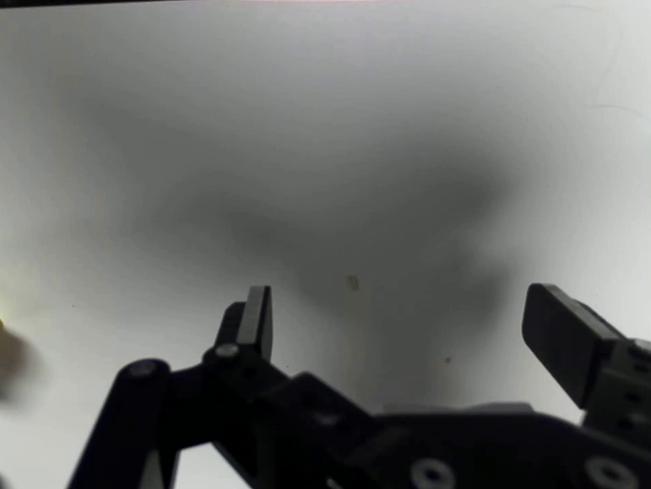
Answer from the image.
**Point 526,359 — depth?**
Point 526,359 sits about 306 mm away.

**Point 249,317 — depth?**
Point 249,317 sits about 136 mm away.

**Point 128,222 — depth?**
Point 128,222 sits about 263 mm away.

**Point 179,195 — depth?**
Point 179,195 sits about 256 mm away.

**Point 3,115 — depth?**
Point 3,115 sits about 236 mm away.

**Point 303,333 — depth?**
Point 303,333 sits about 296 mm away.

